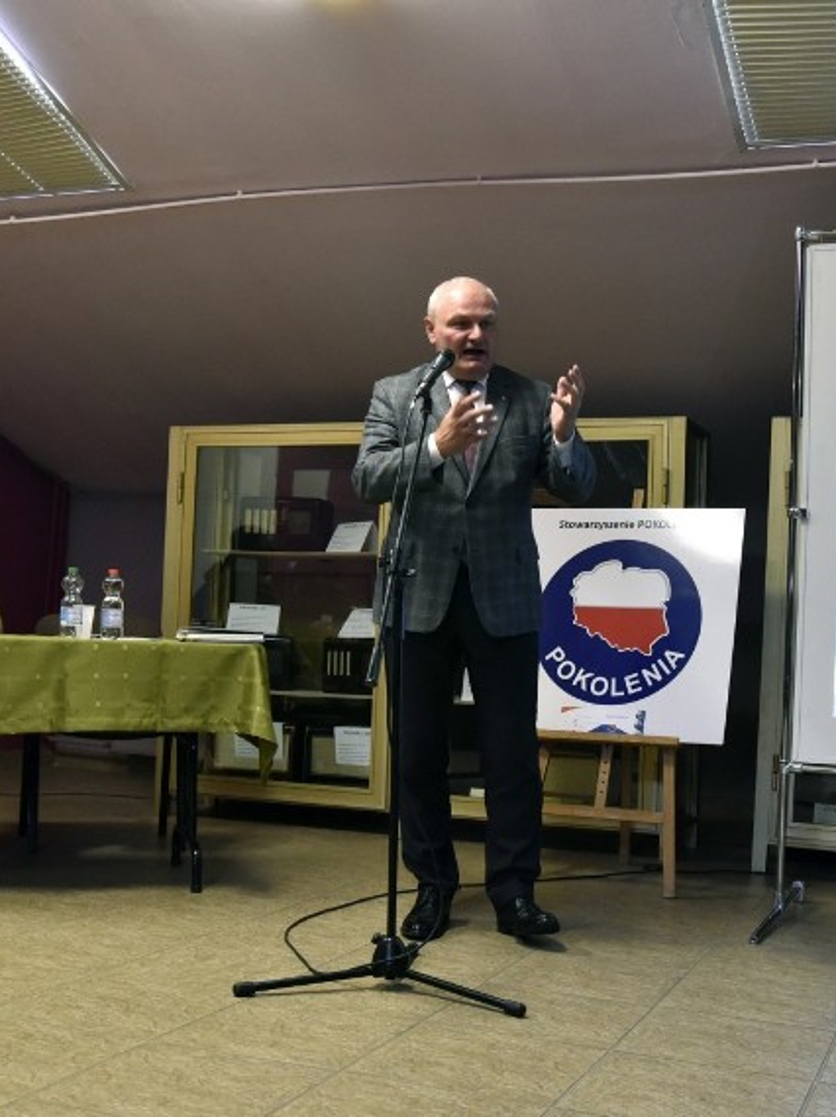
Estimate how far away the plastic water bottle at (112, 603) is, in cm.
379.1
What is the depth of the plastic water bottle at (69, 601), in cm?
362.7
